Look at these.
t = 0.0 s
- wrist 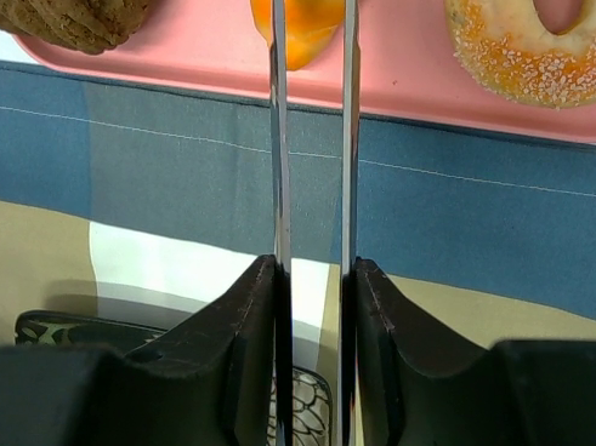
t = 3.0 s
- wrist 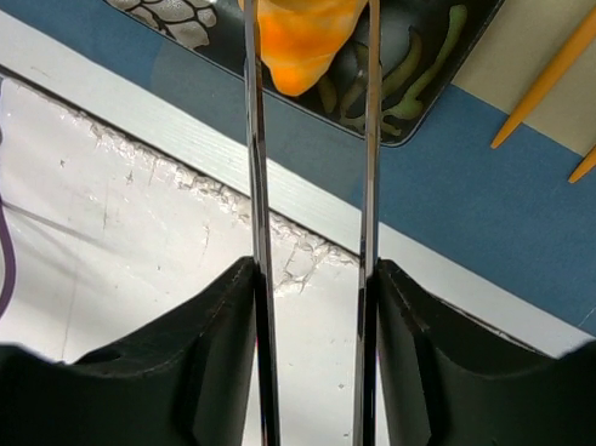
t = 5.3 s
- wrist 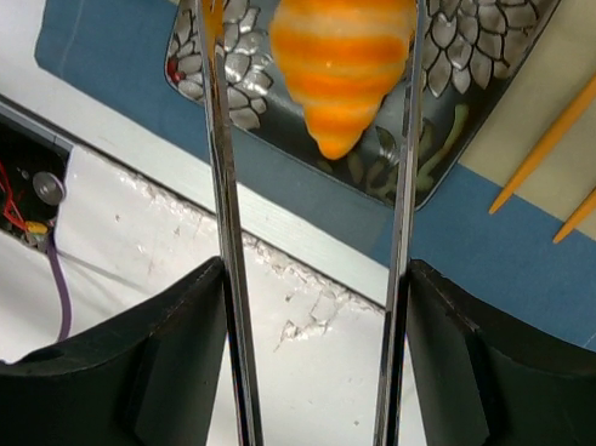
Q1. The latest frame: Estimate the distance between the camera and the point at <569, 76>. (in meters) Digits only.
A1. 0.261

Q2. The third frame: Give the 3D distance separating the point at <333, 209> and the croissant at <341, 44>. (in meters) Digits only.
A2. 0.132

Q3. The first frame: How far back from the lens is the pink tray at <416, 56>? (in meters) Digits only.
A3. 0.203

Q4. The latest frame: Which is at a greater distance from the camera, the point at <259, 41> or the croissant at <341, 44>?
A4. point at <259, 41>

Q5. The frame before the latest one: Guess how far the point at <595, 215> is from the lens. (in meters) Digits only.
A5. 0.253

